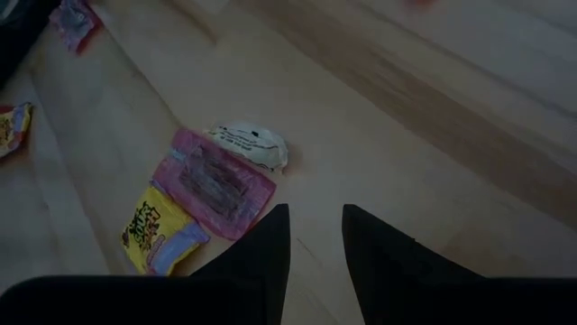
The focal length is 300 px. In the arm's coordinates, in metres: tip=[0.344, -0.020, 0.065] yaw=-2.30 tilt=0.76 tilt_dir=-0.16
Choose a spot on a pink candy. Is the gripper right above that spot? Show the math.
Pink candy: pixel (216, 181)
Spot straight below the gripper: (367, 226)
Error right in the image: about -0.110 m
Error up in the image: about 0.036 m
Image right, in the arm's axes = (cos(yaw), sin(yaw)) = (cos(-2.30), sin(-2.30)) = (-0.666, -0.746)
Image up, in the arm's axes = (-sin(yaw), cos(yaw)) = (0.746, -0.666)
Move = error right * image right + error up * image up = -0.110 * (-0.666, -0.746) + 0.036 * (0.746, -0.666) = (0.100, 0.058) m
New position = tip + move = (0.344, -0.020) + (0.100, 0.058) = (0.444, 0.038) m
Length of the move = sqrt(0.100^2 + 0.058^2) = 0.116 m
Lined up (within 0.02 m)? 0.116 >= 0.02, so no
